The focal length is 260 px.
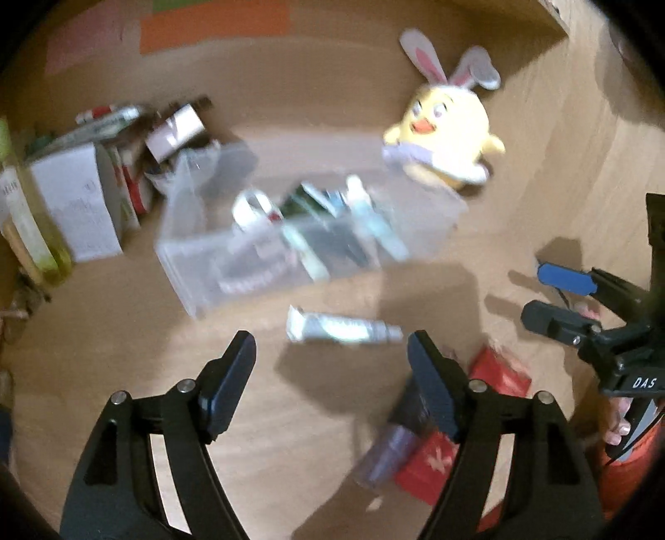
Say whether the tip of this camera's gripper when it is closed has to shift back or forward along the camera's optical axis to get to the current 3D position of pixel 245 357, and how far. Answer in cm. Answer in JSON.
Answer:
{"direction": "back", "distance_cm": 3.2}

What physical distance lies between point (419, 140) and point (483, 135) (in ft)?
0.328

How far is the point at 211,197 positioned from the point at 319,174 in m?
0.139

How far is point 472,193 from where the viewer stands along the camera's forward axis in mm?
407

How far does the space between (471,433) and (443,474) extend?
0.119m

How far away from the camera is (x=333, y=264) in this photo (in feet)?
0.695

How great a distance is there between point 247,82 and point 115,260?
0.288m

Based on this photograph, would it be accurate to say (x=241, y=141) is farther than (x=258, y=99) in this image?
Yes

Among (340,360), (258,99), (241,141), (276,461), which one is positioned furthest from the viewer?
(241,141)

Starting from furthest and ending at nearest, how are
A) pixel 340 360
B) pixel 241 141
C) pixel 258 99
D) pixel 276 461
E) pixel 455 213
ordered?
pixel 241 141 > pixel 258 99 > pixel 455 213 > pixel 340 360 > pixel 276 461

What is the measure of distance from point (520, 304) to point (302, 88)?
41.4 cm

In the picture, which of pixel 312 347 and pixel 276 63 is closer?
pixel 312 347

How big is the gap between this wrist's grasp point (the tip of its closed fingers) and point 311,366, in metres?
0.057

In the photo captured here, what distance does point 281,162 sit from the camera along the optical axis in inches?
10.97

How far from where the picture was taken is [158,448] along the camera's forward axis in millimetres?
110

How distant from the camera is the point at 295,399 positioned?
0.510 feet

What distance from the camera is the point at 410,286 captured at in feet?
0.779

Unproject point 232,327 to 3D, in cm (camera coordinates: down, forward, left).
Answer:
(4.5, 18.6, 7.8)

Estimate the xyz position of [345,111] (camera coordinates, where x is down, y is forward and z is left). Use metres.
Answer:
(-0.258, 0.361, -0.022)

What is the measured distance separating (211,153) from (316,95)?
0.198m

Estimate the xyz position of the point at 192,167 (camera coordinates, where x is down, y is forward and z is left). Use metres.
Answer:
(-0.113, 0.235, 0.153)

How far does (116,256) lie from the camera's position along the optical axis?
21.5 centimetres

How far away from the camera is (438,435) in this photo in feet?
0.437

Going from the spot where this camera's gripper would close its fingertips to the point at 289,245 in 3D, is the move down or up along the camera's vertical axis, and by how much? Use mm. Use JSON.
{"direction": "up", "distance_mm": 51}

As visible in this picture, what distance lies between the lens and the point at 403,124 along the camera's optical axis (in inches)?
14.15

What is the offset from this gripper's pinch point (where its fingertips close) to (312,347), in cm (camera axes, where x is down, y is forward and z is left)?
(2.4, 5.4, 1.4)
